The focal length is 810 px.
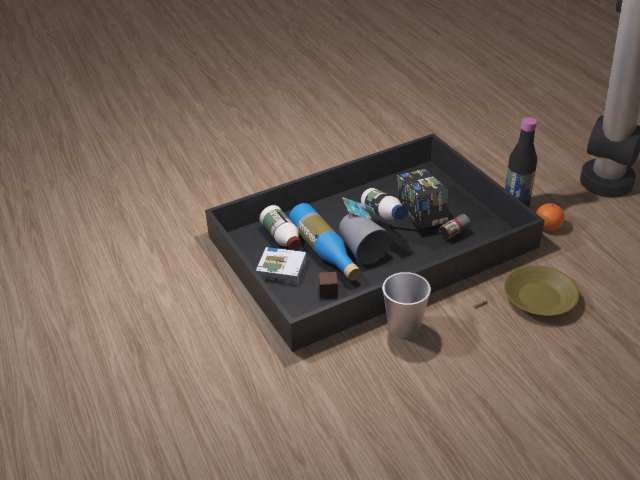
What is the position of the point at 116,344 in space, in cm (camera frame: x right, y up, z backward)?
(-38.9, -20.0, -155.0)

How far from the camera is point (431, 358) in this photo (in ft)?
4.930

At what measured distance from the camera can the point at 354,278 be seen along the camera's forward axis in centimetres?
164.6

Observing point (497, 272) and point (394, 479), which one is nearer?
point (394, 479)

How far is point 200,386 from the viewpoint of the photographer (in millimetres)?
1464

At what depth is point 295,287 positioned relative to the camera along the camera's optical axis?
5.438 feet

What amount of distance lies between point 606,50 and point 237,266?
1438mm

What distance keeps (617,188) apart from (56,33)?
1.811 m

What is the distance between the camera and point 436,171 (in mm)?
1967

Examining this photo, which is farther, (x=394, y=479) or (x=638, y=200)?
(x=638, y=200)

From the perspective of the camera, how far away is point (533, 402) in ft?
4.650

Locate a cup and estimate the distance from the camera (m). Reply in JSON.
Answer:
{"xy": [371, 245], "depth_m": 1.734}

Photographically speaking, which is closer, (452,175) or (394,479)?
(394,479)

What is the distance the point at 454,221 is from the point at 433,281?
7.40 inches

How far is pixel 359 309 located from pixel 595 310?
0.466 m

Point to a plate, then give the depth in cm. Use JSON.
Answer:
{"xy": [541, 290], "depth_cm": 163.1}

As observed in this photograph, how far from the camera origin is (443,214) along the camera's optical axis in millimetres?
1756

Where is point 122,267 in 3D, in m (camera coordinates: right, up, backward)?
(-0.420, -0.059, -1.724)

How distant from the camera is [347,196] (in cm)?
189.6
